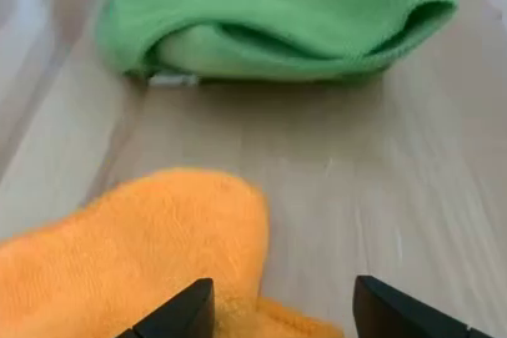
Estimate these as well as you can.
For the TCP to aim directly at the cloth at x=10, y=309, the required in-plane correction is 8.3 centimetres to the left and 1.3 centimetres down.
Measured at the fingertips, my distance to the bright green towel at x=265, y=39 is 11.0 centimetres.
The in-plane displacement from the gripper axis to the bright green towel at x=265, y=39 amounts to 0.2 centimetres to the left and 6.9 centimetres up.
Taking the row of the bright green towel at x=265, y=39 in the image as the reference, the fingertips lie below it.
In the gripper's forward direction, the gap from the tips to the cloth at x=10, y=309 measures 1.1 centimetres.
